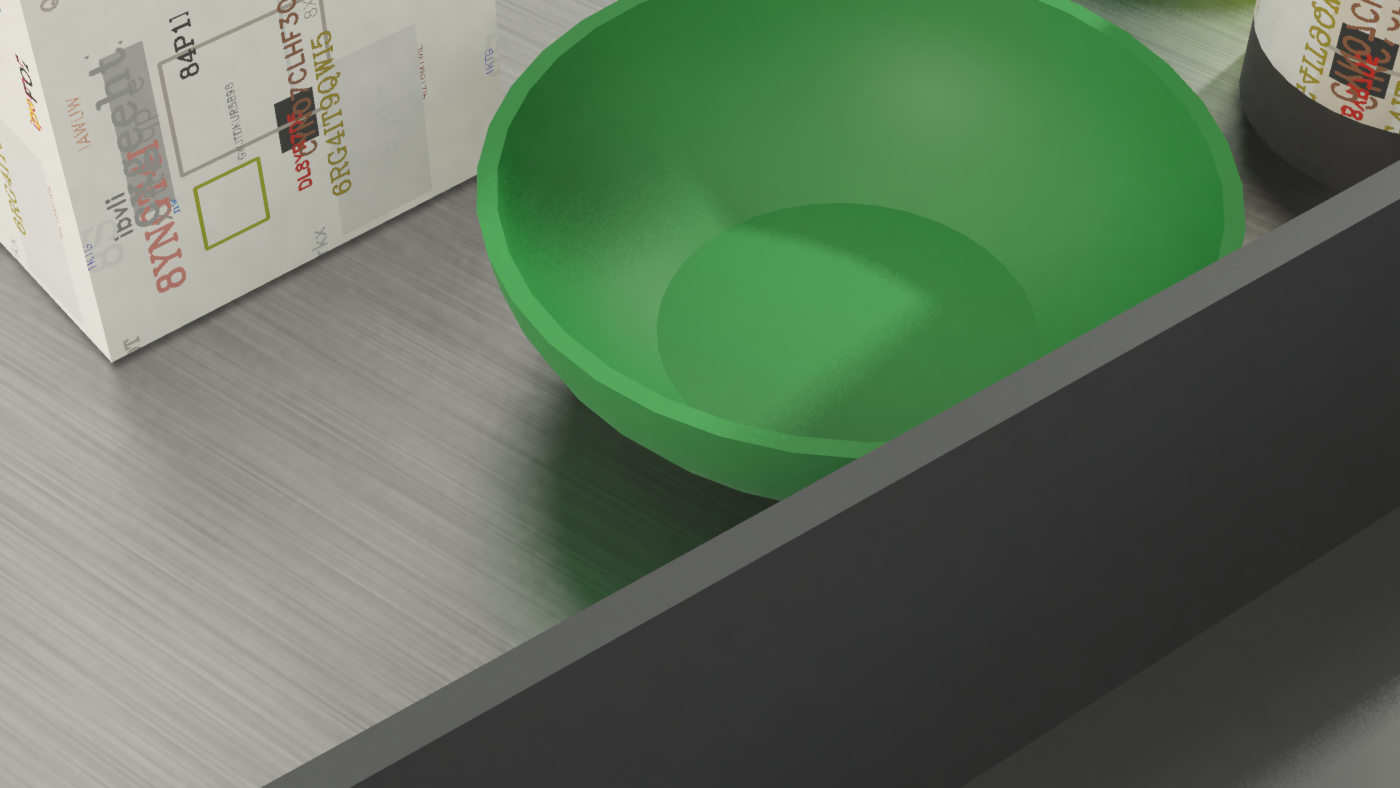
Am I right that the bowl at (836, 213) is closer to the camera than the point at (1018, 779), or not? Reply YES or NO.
NO

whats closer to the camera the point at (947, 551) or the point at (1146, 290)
the point at (947, 551)

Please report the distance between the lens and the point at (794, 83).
approximately 0.382 m

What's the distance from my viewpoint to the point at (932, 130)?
approximately 0.381 m

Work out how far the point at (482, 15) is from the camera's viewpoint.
approximately 0.369 m

